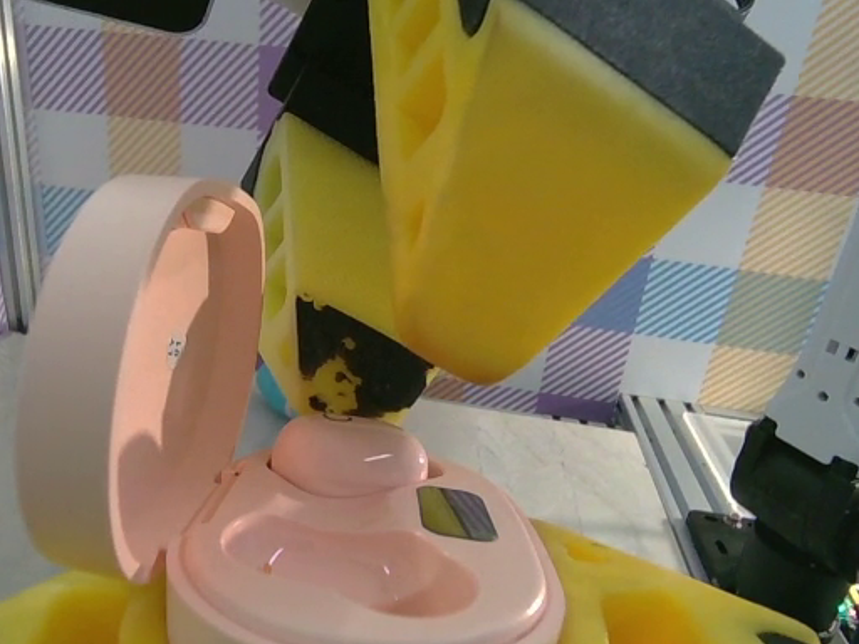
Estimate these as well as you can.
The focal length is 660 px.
Q: Rotate the picture so its right edge becomes the top. Is the pink earbud at x=333, y=457 now above or below the lid at x=124, y=366?
A: above
Q: If I put my fingers on the left side of the pink earbud at x=333, y=457, from the camera's view, are they between the pink earbud at x=333, y=457 and the lid at x=124, y=366?
A: yes
